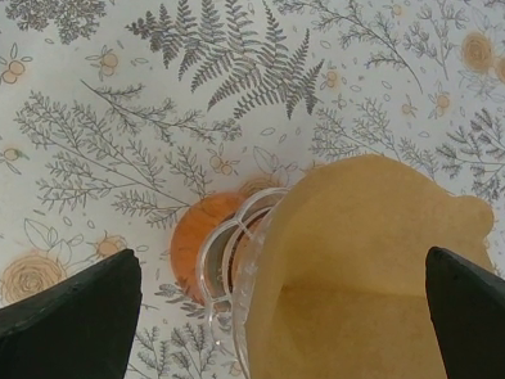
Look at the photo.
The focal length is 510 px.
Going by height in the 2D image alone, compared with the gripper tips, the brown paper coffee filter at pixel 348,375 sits lower.
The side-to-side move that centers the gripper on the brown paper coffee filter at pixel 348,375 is 28 millimeters to the right.
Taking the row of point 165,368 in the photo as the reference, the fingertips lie above it.
